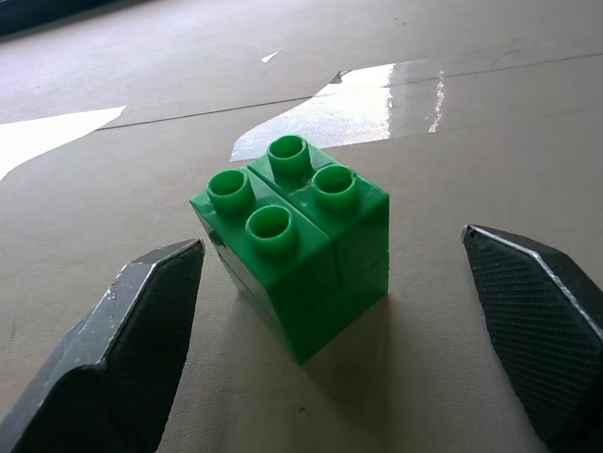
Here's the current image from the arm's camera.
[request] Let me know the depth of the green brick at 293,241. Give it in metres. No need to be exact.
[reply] ~0.07 m
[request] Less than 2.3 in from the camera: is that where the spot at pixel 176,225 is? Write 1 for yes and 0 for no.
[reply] 0
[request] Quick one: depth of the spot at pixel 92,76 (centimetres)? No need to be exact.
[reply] ~27 cm
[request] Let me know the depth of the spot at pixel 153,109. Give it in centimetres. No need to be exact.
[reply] ~22 cm
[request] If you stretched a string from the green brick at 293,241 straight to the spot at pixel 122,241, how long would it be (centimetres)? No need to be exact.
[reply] ~10 cm
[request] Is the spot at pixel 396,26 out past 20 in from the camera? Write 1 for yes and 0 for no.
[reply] 0
